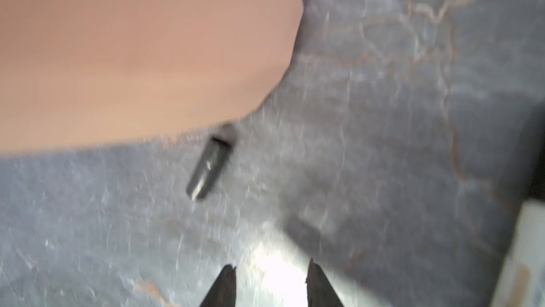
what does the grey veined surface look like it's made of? marble or a stone-look laminate
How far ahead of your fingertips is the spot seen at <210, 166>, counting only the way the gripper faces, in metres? 0.053
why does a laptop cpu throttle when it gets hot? It lowers its clock speed to cut heat and avoid damage.
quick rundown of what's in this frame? A blurry view of a grey veined surface with a small dark cylinder on it, a big tan object at upper left, a white and black item at the right edge, and two dark gripper tips at the bottom.
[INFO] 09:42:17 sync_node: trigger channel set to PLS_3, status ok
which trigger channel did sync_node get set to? The trigger channel was set to PLS_3.
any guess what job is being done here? Probably picking up or moving small items on the surface, though nothing is clearly gripped yet.
